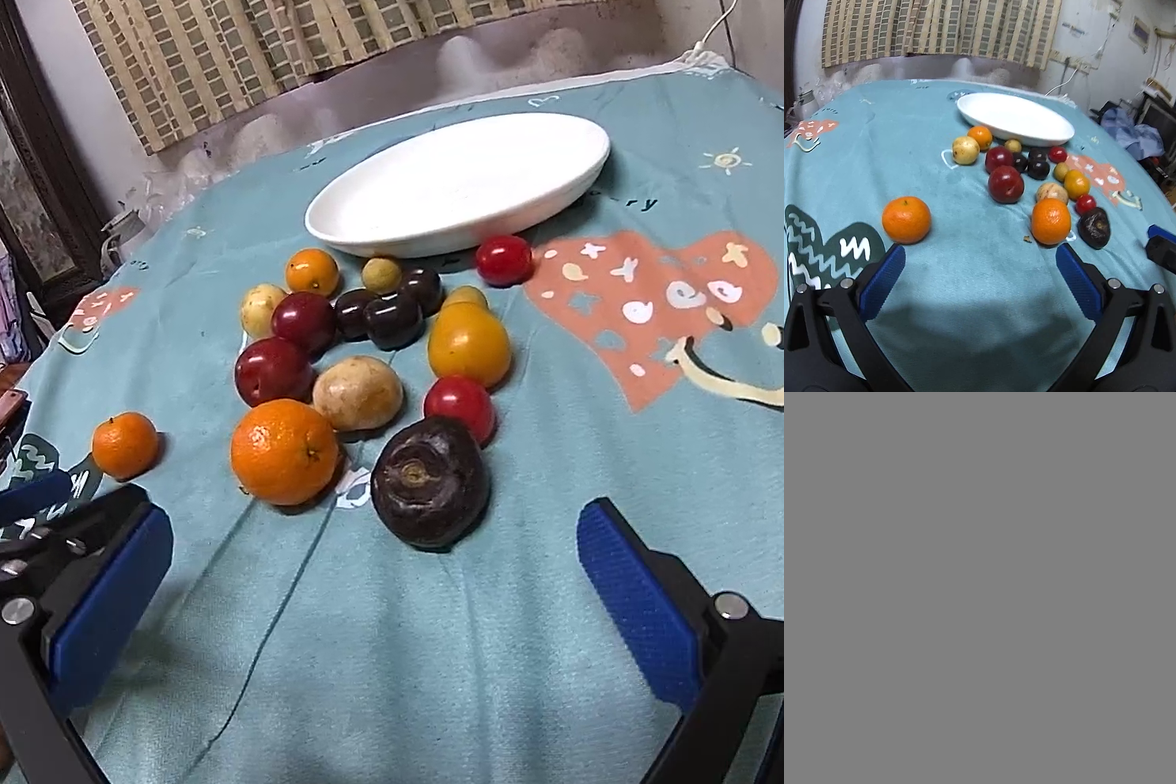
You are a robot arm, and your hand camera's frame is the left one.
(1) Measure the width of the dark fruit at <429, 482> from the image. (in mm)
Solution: 44 millimeters
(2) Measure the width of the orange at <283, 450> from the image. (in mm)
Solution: 46 millimeters
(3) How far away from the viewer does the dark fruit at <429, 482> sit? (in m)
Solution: 0.166 meters
